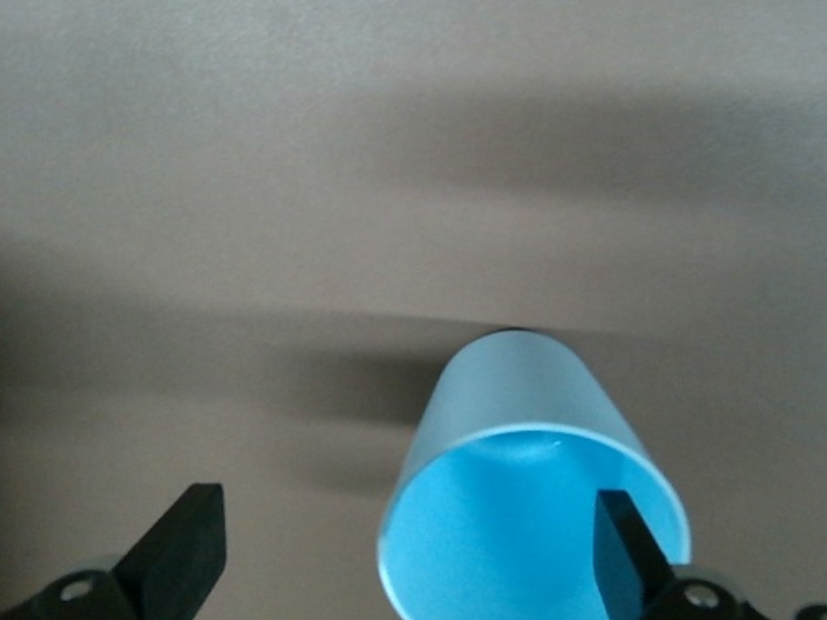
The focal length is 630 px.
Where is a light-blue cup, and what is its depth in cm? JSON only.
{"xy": [486, 530], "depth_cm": 20.8}
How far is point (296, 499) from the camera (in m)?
0.252
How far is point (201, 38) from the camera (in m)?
0.197
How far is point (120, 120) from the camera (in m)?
0.206
